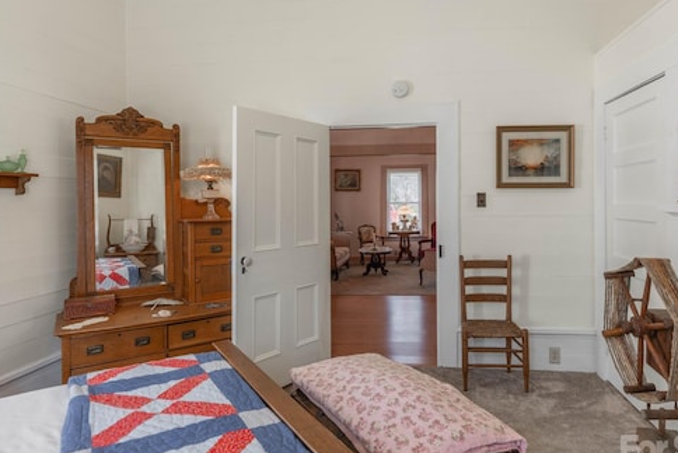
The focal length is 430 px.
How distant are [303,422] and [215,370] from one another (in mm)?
495

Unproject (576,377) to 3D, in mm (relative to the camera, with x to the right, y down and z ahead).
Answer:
(1753, 1119, 3314)

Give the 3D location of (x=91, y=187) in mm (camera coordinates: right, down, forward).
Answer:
(-1655, -263, 2785)

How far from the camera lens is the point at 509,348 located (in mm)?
3192

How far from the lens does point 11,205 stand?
7.98ft

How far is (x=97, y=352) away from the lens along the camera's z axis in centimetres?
245

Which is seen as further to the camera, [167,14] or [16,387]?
[167,14]

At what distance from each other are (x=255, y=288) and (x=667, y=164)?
253 cm

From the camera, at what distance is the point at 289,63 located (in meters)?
3.50

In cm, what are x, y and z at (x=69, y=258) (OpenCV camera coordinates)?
(-189, 22, 292)

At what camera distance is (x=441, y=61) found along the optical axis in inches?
135

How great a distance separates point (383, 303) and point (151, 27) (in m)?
4.26

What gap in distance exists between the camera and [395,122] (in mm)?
3478

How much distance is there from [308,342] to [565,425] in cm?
174

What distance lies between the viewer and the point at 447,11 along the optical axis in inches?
134

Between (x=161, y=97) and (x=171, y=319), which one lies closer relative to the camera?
(x=171, y=319)

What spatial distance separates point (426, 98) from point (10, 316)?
3223 mm

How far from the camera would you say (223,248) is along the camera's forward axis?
3.11 m

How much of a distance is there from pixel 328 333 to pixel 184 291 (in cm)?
119

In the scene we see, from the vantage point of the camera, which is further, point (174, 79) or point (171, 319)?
point (174, 79)

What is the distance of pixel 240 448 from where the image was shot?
1098mm
